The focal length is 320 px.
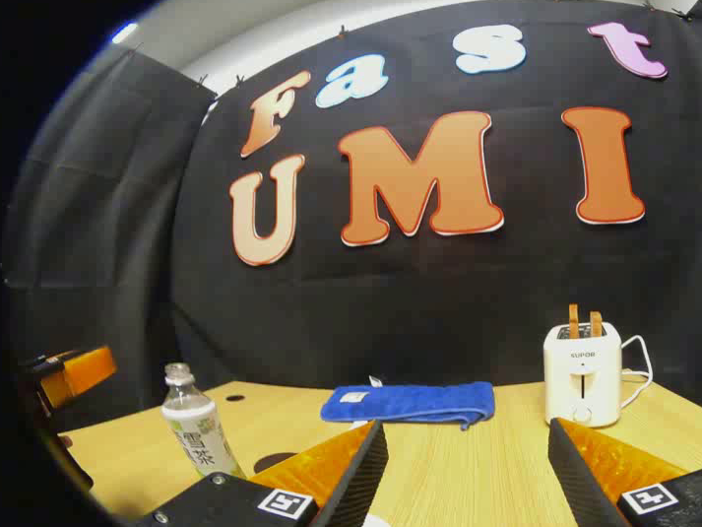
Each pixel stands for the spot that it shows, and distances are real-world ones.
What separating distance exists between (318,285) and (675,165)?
87.6 cm

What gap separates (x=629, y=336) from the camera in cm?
43.3

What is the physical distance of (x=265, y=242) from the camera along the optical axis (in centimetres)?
85.1

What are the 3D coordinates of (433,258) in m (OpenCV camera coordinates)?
(0.172, -0.012, 0.644)

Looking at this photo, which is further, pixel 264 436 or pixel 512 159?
pixel 512 159

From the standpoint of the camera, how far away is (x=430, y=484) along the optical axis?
11.25 inches

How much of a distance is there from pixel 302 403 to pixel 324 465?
2.128 ft

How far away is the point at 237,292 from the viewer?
0.908 meters

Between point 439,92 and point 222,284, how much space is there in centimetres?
85.1

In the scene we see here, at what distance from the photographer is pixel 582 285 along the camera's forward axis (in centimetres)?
49.0

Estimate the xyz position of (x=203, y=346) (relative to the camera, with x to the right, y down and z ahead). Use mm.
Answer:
(-513, 281, 935)

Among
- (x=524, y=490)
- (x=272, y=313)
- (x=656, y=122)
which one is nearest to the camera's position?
(x=524, y=490)

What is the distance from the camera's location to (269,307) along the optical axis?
2.781 feet

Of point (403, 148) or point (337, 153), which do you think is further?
point (337, 153)

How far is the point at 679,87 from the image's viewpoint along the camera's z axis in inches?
12.00

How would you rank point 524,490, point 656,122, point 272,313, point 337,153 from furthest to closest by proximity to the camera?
point 272,313, point 337,153, point 656,122, point 524,490

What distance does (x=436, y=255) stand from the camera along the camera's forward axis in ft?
2.103

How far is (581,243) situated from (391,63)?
737 mm

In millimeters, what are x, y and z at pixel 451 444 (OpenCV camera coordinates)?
(128, 306, 381)

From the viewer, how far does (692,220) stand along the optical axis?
340 millimetres

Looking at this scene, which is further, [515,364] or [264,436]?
[515,364]

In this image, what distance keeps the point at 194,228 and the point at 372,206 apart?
65.8 centimetres

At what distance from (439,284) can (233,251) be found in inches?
24.37
